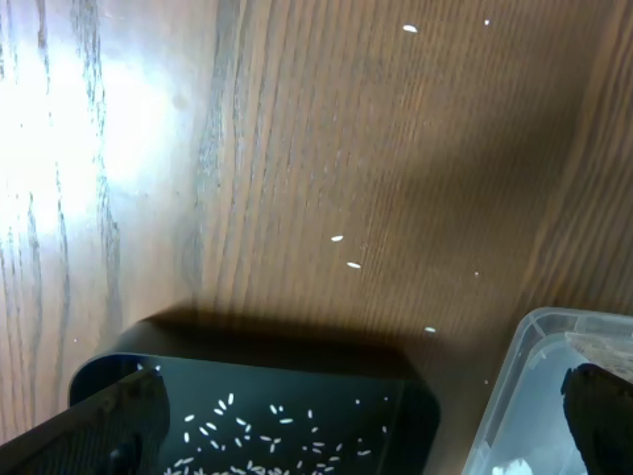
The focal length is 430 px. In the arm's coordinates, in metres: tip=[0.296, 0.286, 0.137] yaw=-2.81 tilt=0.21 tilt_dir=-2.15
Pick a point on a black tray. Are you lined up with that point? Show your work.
Black tray: pixel (268, 396)
Going straight down, the gripper lands at: (315, 214)
Error right in the picture ≈ -0.032 m
Error up in the picture ≈ -0.115 m
Picture right, in the arm's axes = (cos(yaw), sin(yaw)) = (cos(-2.81), sin(-2.81)) = (-0.946, -0.326)
Picture up, in the arm's axes = (-sin(yaw), cos(yaw)) = (0.326, -0.946)
Move = error right · picture right + error up · picture up = -0.032 · (-0.946, -0.326) + (-0.115) · (0.326, -0.946) = (-0.007, 0.119) m
Goal = tip + move = (0.296, 0.286) + (-0.007, 0.119) = (0.289, 0.405) m
Length of the move = √((-0.007)² + 0.119²) = 0.119 m
Lined up (within 0.02 m)? 0.119 ≥ 0.02, so no
